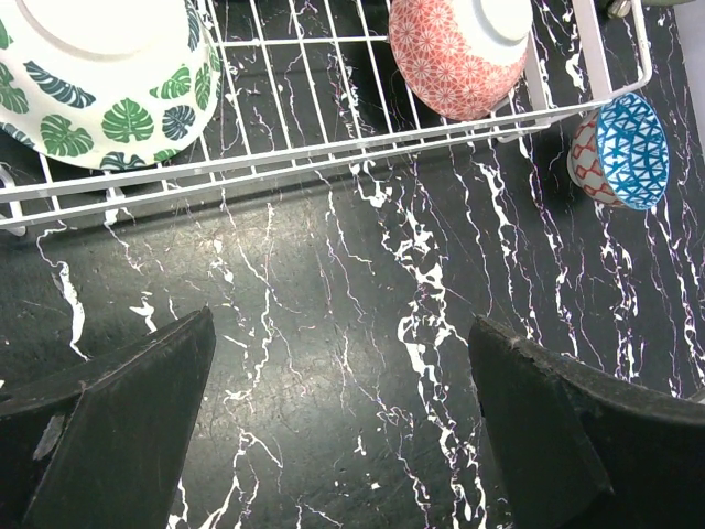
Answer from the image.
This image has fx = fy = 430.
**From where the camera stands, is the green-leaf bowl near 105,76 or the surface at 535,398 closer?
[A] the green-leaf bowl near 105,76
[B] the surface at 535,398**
B

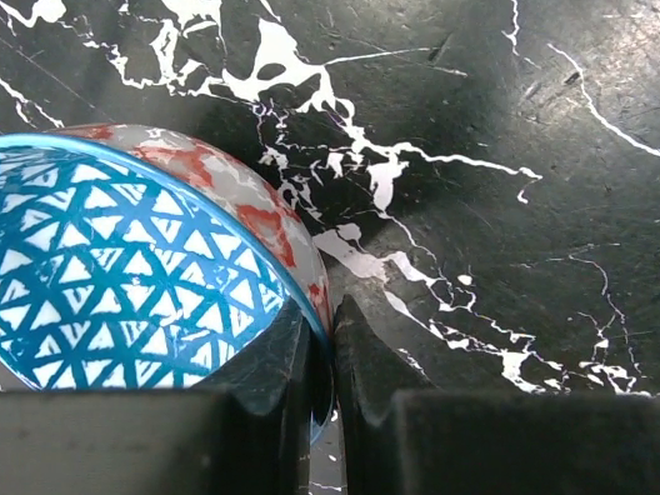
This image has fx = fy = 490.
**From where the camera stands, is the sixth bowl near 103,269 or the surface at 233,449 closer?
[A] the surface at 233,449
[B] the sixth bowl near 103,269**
A

